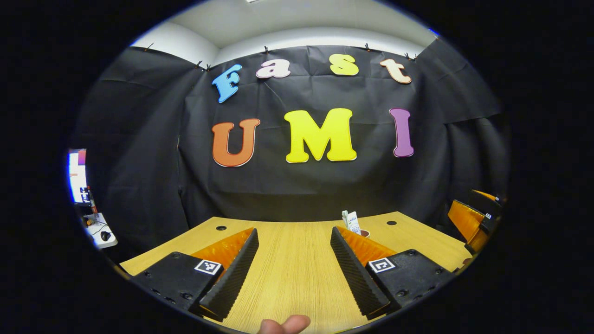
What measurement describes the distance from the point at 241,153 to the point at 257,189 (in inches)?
6.35

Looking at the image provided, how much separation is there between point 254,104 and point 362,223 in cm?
64.6

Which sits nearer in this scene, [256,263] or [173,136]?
[256,263]

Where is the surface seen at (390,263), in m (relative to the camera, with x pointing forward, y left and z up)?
(0.060, -0.060, -0.067)

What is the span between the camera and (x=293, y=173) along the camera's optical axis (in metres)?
0.50

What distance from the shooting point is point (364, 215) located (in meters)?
0.52

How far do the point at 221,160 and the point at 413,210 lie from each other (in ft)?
2.78

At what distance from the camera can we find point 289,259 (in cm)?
31.5

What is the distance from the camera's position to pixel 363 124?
48.4cm

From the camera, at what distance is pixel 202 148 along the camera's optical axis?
0.52 meters

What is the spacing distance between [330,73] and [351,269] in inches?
25.18

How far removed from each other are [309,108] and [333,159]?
220 mm

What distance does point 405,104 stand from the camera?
47.3 centimetres

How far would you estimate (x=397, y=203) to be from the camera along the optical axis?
51.7cm

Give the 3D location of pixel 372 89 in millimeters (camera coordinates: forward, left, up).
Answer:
(467, -324, 379)

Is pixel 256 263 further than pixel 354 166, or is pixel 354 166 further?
pixel 354 166

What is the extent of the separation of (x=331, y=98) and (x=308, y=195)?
40.9 centimetres

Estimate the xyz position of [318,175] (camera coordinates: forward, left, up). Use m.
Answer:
(0.504, -0.082, -0.021)

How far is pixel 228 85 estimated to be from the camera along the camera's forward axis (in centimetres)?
50.0

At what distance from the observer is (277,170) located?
505mm
